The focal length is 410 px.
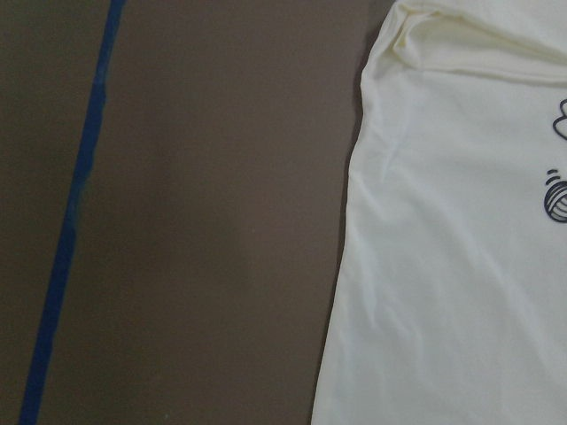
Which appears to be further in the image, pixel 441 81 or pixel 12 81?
pixel 441 81

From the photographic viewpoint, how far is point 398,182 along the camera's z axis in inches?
11.03

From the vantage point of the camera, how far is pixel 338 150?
277mm

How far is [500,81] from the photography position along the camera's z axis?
29.3cm

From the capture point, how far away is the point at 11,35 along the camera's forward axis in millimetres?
257

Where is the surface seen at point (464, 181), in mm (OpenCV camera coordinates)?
(125, -23, 286)

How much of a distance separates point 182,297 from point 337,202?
117 mm

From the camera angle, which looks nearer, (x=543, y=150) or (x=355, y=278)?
(x=355, y=278)

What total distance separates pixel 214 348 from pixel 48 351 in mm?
97

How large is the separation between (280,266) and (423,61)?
17.4cm

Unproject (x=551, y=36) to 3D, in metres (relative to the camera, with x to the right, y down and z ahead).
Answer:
(0.198, -0.132, 0.302)

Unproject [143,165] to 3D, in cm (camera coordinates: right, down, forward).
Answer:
(-8.8, -3.1, 26.0)

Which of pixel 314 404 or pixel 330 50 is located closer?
pixel 314 404

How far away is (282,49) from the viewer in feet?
0.915

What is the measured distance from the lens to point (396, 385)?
268 mm

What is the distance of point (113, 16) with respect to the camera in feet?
0.875

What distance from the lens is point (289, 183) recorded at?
10.66 inches

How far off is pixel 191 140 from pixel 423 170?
0.157 meters

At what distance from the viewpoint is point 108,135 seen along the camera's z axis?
259 millimetres

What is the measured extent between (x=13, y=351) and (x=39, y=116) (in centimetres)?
14.3

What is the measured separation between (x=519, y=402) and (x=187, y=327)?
0.226 m
